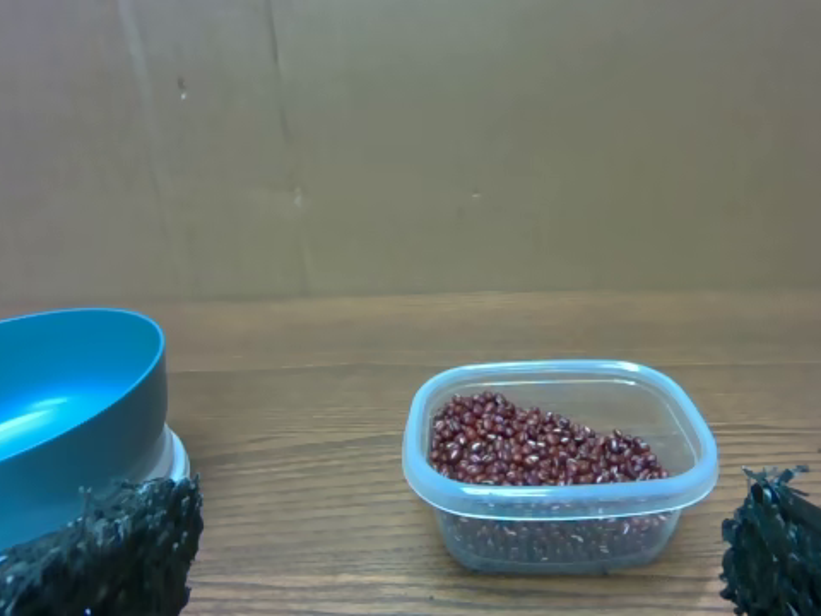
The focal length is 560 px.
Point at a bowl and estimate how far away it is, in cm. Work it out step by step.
Pixel: (517, 529)
Endpoints: (404, 467), (717, 467)
Size in pixels = 717 - 404 = 313 px
Real size: about 15.1 cm
Depth = focal length * real size / size in pixels = 560 * 15.1 / 313 = 27.0 cm
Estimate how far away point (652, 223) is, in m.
0.606
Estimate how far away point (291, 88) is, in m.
0.547
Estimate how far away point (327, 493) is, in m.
0.353
